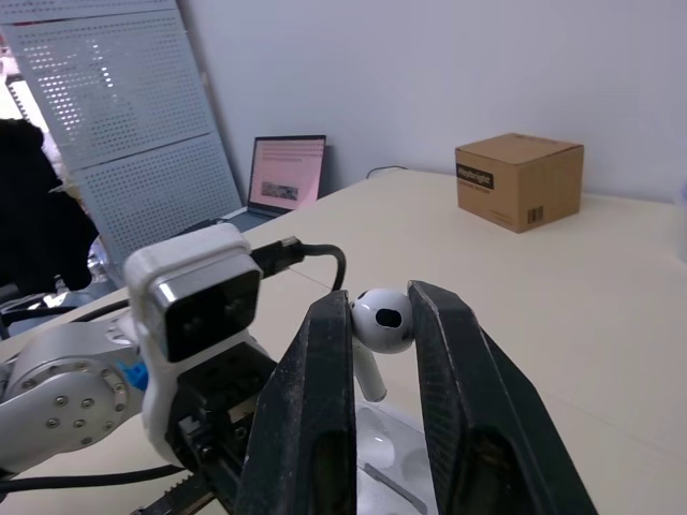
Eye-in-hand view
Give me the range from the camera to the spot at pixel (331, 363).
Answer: 6.9 cm
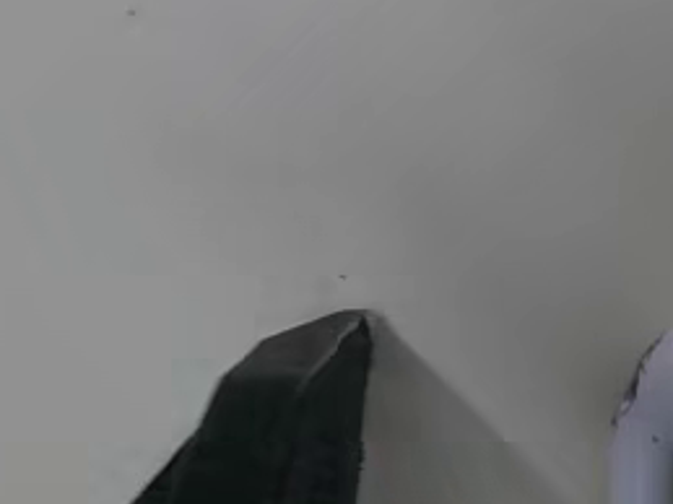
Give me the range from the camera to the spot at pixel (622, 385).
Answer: 10.0 cm
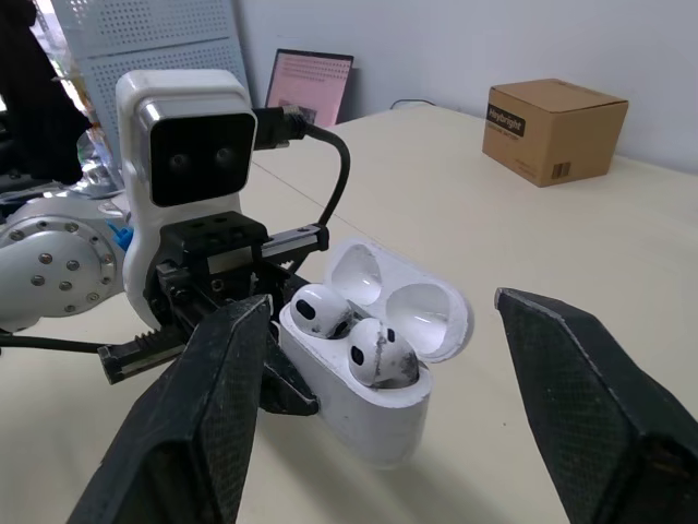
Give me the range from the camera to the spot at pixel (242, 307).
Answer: 9.0 cm
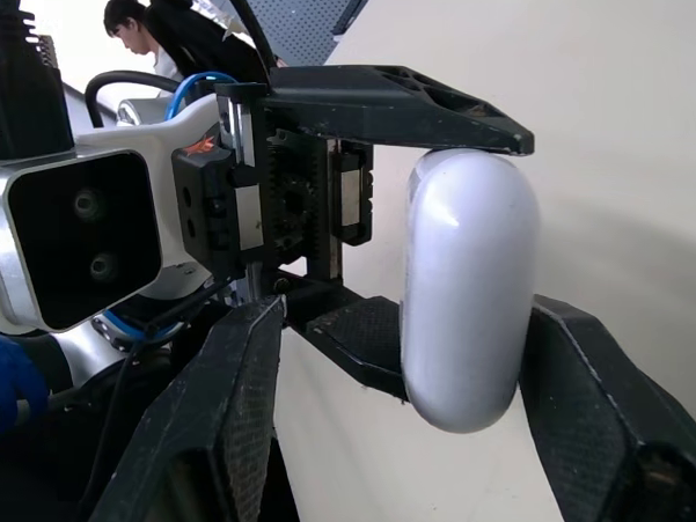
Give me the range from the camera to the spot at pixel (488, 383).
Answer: 7.7 cm
